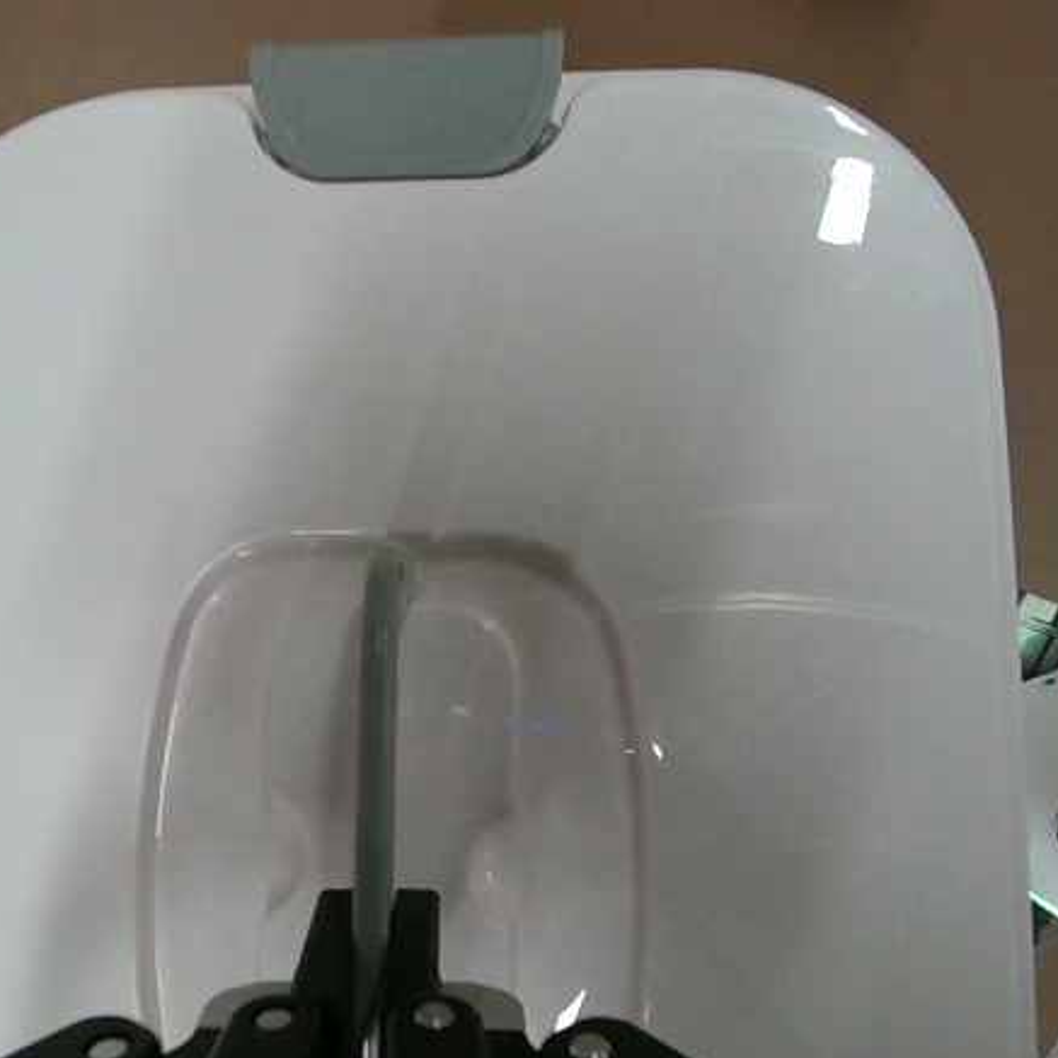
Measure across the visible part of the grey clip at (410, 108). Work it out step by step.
Physical size ≈ 5.7 cm
Edges: (260, 115), (552, 102)
Size in the image = sqrt((552 - 260)^2 + (115 - 102)^2) = 292 px
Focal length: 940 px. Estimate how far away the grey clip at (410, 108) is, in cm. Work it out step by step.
Distance = focal length * physical size / size in the image = 940 * 5.7 / 292 = 18.3 cm
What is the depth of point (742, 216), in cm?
17.8
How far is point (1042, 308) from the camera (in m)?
0.529
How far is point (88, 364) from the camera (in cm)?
18.7
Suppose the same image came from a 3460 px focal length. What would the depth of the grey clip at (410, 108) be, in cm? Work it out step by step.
Distance = focal length * physical size / size in the image = 3460 * 5.7 / 292 = 67.5 cm
